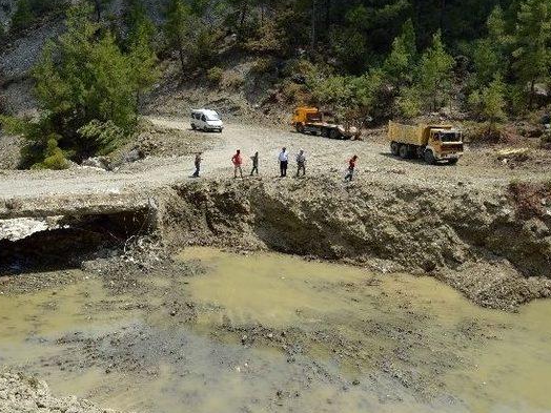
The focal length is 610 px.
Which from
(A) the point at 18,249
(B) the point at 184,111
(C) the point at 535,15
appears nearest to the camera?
(A) the point at 18,249

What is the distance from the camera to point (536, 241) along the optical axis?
83.1ft

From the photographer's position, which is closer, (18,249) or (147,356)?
(147,356)

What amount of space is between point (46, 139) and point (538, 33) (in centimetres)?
3528

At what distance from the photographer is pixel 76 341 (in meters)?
19.6

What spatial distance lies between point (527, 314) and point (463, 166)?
1262 centimetres

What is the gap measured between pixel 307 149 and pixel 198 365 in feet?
73.4

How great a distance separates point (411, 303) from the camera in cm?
2326

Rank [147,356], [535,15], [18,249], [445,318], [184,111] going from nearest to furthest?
[147,356], [445,318], [18,249], [535,15], [184,111]

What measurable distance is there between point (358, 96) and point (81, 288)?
32640 millimetres

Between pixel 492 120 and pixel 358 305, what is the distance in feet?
74.1

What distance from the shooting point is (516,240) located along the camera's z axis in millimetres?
25680

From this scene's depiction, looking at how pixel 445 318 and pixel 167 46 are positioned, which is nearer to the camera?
pixel 445 318

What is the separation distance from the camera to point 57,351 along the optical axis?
1903 cm

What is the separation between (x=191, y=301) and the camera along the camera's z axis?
890 inches

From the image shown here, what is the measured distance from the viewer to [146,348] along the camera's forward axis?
63.2 ft

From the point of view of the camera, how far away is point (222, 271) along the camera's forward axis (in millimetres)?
25310

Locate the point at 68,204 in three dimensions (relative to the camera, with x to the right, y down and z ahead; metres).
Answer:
(-8.45, -0.09, 25.15)

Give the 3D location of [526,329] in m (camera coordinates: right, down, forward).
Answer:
(8.93, 4.38, 21.86)

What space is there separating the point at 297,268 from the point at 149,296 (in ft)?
21.3

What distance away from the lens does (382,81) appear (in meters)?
50.7

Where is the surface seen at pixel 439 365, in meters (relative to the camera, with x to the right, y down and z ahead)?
(5.07, 4.92, 19.05)

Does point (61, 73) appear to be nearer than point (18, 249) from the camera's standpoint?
No
